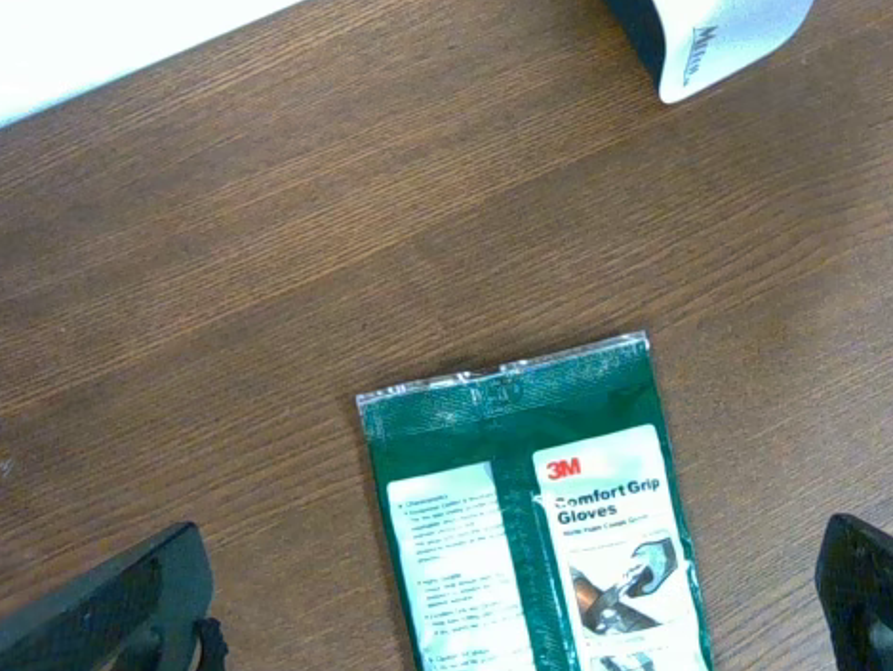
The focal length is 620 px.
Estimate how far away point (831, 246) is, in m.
0.321
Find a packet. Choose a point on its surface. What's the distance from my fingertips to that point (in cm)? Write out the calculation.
Where the fingertips would meet: at (511, 554), depth ≈ 9.5 cm
Packet: at (535, 517), depth ≈ 28.6 cm
Forward = object depth - fingertip depth = 28.6 - 9.5 = 19.1 cm
Right of the fingertips ≈ 0.9 cm
Down from the fingertips ≈ 5.1 cm
Total distance = sqrt(forward^2 + right^2 + down^2) = sqrt(19.1^2 + 0.9^2 + 5.1^2) = 19.8 cm
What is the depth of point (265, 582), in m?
0.297
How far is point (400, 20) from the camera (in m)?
0.339
